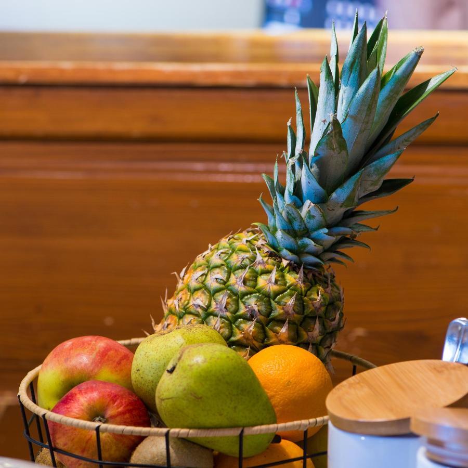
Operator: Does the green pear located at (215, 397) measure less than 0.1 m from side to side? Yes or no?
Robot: Yes
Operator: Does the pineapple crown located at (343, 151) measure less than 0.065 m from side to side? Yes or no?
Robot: No
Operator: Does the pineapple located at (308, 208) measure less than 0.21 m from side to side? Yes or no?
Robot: Yes
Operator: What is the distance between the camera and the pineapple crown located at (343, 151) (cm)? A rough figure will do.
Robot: About 79 cm from the camera.
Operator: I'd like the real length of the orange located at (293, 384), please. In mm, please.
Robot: My estimate is 74 mm.
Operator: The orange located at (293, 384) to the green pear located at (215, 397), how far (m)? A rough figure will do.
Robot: My estimate is 0.08 m.
